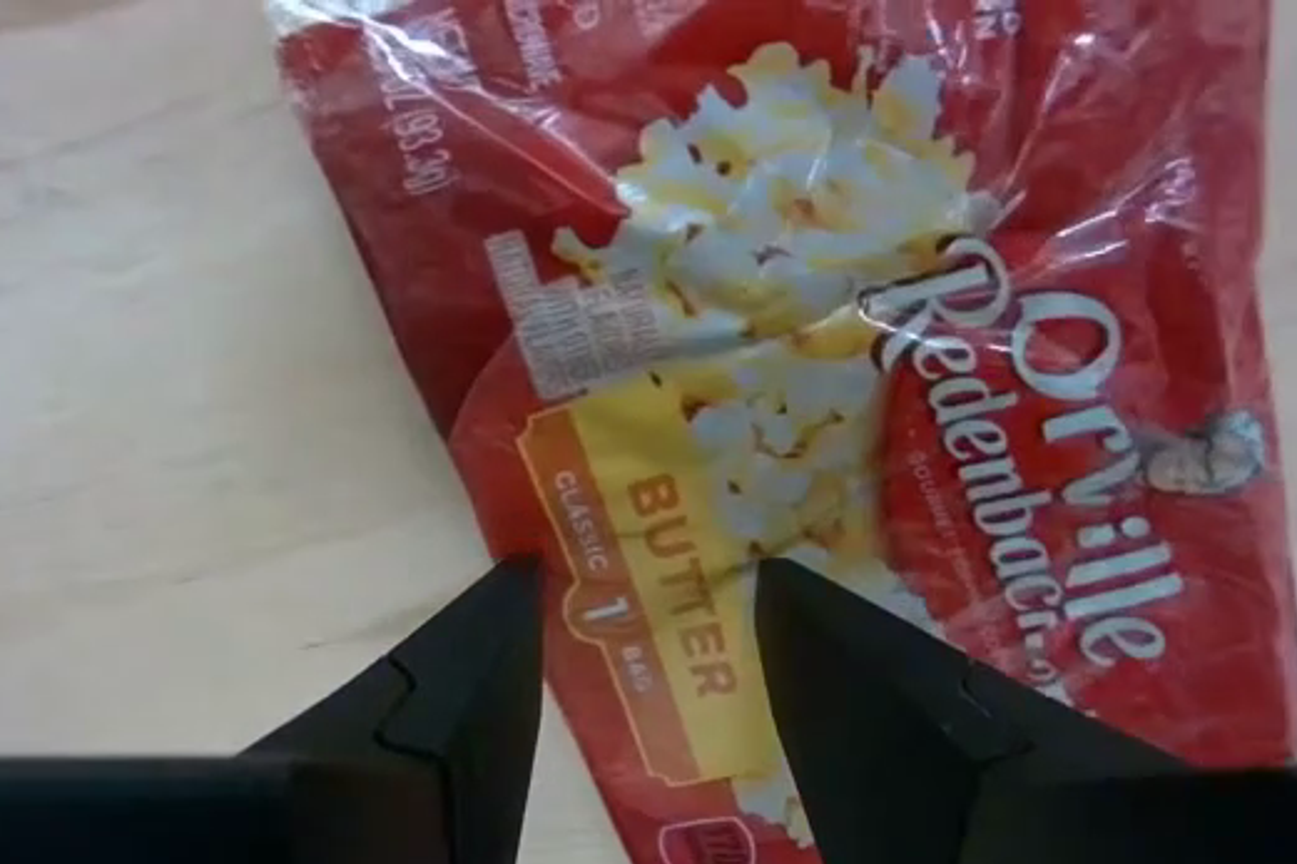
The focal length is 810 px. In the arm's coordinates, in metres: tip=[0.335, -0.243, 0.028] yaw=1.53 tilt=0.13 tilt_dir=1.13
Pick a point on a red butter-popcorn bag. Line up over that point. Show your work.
Red butter-popcorn bag: at (894, 324)
Spot straight below the gripper: (648, 597)
Offset right in the image ≈ 0.025 m
Offset up in the image ≈ 0.038 m
Image right, in the arm's axes = (cos(yaw), sin(yaw)) = (cos(1.53), sin(1.53)) = (0.041, 0.999)
Image up, in the arm's axes = (-sin(yaw), cos(yaw)) = (-0.999, 0.041)
Move = offset right * image right + offset up * image up = 0.025 * (0.041, 0.999) + 0.038 * (-0.999, 0.041) = (-0.037, 0.027) m
New position = tip + move = (0.335, -0.243) + (-0.037, 0.027) = (0.298, -0.216) m
Length of the move = sqrt((-0.037)^2 + 0.027^2) = 0.046 m
Lined up before moving (within 0.02 m)? 0.046 >= 0.02, so no
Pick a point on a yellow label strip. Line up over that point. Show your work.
Yellow label strip: at (648, 539)
Spot straight below the gripper: (648, 597)
Offset right in the image ≈ -0.001 m
Offset up in the image ≈ 0.011 m
Image right, in the arm's axes = (cos(yaw), sin(yaw)) = (cos(1.53), sin(1.53)) = (0.041, 0.999)
Image up, in the arm's axes = (-sin(yaw), cos(yaw)) = (-0.999, 0.041)
Move = offset right * image right + offset up * image up = -0.001 * (0.041, 0.999) + 0.011 * (-0.999, 0.041) = (-0.011, -0.001) m
New position = tip + move = (0.335, -0.243) + (-0.011, -0.001) = (0.324, -0.244) m
Length of the move = sqrt((-0.011)^2 + (-0.001)^2) = 0.011 m
Lined up before moving (within 0.02 m)? 0.011 < 0.02, so yes
